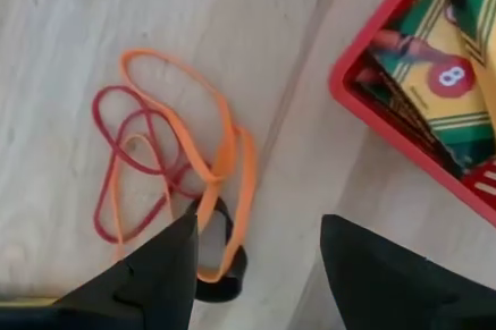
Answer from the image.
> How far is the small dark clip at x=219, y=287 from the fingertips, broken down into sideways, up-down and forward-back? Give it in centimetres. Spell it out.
one centimetre to the left, seven centimetres down and five centimetres forward
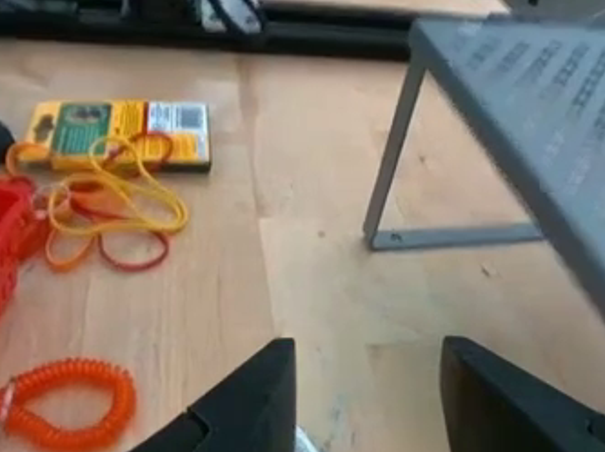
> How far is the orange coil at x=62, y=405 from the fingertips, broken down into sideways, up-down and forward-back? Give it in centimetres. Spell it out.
twelve centimetres to the left, nine centimetres down and twelve centimetres forward
